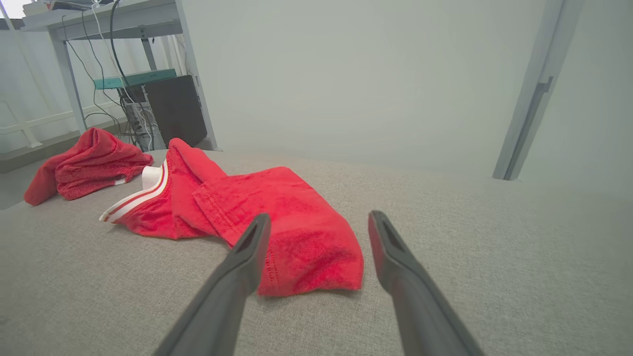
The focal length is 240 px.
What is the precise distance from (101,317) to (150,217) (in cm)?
12.0

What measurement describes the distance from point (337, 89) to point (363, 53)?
0.381ft

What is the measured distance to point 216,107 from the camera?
89.7cm

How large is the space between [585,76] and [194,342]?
0.83 m

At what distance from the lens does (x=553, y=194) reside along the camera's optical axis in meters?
0.36

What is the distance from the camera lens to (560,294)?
206 mm

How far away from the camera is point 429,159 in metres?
0.72

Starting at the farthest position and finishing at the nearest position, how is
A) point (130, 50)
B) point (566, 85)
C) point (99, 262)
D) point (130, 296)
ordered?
point (130, 50), point (566, 85), point (99, 262), point (130, 296)

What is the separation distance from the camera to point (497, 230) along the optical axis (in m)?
0.28

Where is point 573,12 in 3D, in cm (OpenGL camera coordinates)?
(53.7, 38.9, -46.6)

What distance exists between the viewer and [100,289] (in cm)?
24.0

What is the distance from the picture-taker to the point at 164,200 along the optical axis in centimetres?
31.4

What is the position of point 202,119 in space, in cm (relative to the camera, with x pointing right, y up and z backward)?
(-92.6, 63.7, -196.5)

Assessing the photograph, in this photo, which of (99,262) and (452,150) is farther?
(452,150)

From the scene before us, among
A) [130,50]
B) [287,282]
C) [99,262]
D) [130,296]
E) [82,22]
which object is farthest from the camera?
[130,50]

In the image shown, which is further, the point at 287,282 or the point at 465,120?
the point at 465,120

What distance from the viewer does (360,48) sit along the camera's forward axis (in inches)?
25.29

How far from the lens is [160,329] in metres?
0.20

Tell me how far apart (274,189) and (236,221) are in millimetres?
57

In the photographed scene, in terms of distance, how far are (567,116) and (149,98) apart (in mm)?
1842

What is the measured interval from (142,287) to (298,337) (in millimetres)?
166

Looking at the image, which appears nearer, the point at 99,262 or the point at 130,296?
the point at 130,296

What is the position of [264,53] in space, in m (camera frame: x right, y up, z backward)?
(-0.157, 0.442, -0.737)
